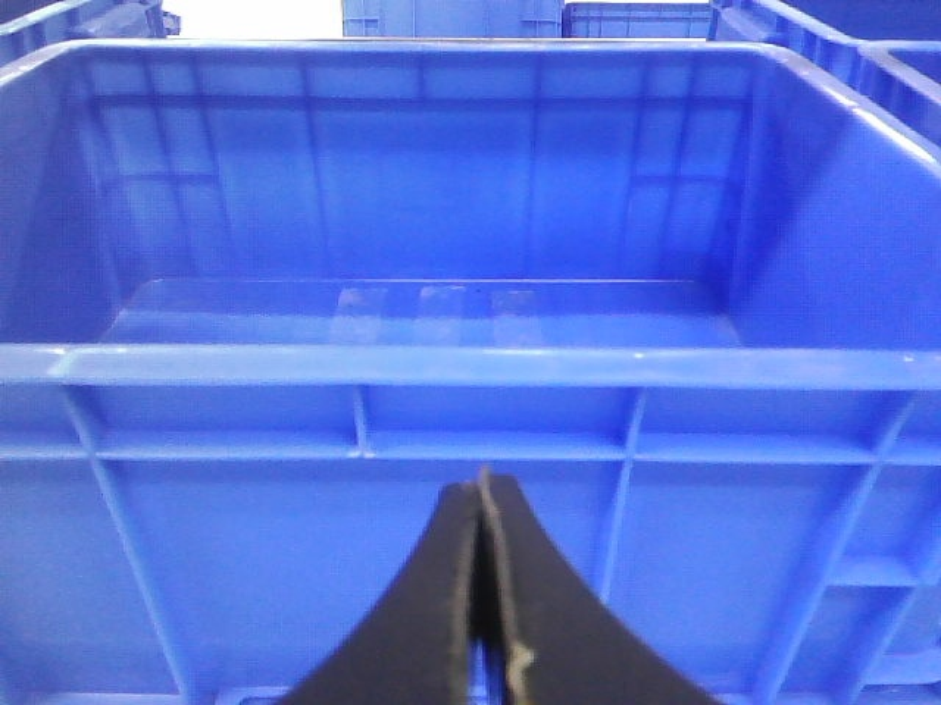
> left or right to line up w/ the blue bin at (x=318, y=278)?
left
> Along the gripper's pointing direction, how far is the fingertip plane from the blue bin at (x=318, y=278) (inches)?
14.3
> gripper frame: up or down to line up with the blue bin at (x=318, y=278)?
down
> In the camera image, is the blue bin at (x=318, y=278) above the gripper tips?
yes
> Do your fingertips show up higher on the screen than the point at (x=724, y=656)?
yes
